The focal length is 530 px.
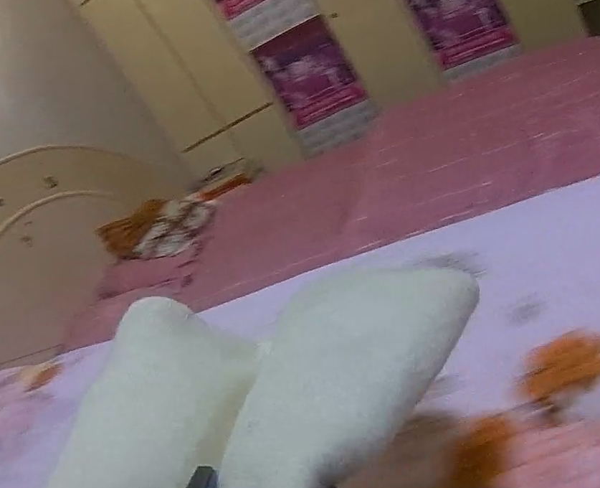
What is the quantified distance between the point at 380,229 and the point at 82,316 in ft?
3.540

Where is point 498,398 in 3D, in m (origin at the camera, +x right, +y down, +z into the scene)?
(0.109, 0.080, 0.267)

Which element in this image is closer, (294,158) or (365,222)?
(365,222)

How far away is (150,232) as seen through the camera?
6.486ft

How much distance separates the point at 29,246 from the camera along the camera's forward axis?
1612 mm

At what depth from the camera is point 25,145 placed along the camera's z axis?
5.999ft

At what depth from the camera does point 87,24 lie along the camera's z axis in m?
2.447

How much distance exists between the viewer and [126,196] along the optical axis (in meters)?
2.161

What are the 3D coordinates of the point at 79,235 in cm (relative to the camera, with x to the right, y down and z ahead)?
(-79.8, -5.3, 184.4)

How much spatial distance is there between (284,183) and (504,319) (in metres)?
1.739

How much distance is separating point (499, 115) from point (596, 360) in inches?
50.08

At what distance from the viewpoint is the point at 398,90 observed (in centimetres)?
242.4

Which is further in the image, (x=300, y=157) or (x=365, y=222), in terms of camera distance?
(x=300, y=157)

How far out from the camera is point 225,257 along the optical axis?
1656mm

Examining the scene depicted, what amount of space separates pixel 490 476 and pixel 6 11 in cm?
250.6

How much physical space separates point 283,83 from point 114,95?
0.809m

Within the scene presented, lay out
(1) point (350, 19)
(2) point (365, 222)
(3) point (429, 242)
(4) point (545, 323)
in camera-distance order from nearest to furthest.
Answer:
(4) point (545, 323)
(3) point (429, 242)
(2) point (365, 222)
(1) point (350, 19)

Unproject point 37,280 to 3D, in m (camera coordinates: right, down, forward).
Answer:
(-0.850, 0.092, 1.593)

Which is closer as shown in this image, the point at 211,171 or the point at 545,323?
the point at 545,323

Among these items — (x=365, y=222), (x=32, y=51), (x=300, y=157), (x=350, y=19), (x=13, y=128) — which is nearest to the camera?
(x=365, y=222)

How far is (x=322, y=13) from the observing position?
7.562ft

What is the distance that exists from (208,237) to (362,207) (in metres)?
0.796

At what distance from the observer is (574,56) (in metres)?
1.575
